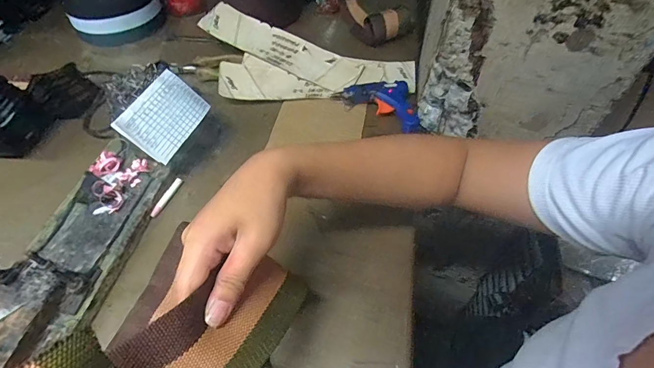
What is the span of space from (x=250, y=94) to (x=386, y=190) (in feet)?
1.08

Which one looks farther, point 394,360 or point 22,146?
point 22,146

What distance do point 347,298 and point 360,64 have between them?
0.41 meters

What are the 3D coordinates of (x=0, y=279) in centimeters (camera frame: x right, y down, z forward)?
(-33.0, 9.7, 37.3)

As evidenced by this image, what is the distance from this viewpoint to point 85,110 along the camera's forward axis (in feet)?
1.86

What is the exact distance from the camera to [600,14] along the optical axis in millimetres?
347

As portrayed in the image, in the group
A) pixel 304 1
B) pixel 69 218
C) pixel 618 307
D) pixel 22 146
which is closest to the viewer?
pixel 618 307

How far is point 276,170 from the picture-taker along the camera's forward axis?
271mm

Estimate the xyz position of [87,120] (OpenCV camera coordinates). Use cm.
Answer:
(-35.6, -9.4, 54.7)

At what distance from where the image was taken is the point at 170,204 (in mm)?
469

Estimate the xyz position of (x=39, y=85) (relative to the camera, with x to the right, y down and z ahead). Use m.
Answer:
(-0.419, -0.144, 0.536)

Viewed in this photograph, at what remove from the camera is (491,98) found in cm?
44.1

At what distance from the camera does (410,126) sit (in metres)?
0.53

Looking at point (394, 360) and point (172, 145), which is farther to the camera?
point (172, 145)

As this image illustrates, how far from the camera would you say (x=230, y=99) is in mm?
575

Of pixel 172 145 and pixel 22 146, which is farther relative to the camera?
pixel 22 146

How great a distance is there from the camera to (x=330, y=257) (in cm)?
42.2

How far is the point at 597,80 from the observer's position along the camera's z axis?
0.40 meters

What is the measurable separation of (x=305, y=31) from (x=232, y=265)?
0.65 meters

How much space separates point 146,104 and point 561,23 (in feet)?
1.48

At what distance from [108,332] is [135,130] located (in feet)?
0.71

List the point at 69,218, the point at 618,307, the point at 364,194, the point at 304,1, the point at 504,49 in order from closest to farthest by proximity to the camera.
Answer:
the point at 618,307 → the point at 364,194 → the point at 504,49 → the point at 69,218 → the point at 304,1

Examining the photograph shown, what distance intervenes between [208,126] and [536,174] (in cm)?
43.1
